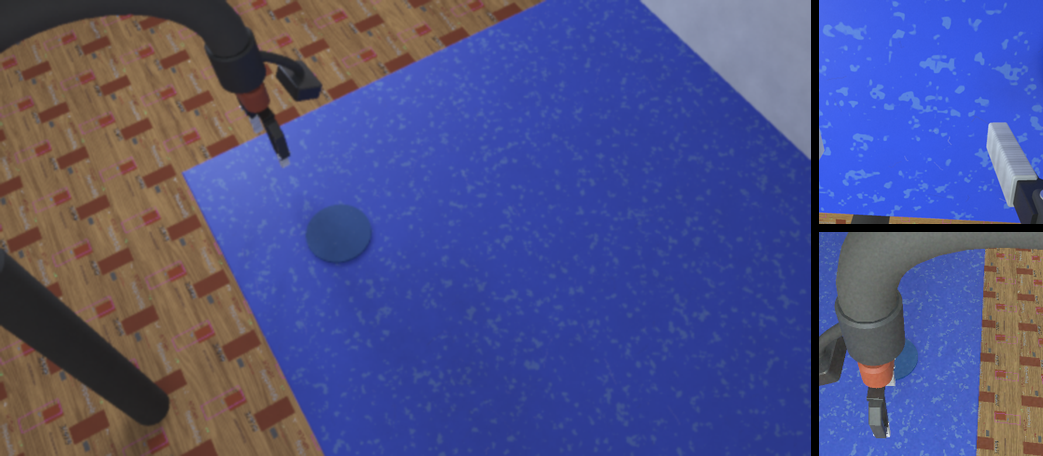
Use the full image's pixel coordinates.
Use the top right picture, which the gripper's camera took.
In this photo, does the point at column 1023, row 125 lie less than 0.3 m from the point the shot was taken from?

Yes

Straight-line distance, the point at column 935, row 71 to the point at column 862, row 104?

About 0.059 m

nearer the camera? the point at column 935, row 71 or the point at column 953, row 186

The point at column 935, row 71

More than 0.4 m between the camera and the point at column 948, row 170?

No

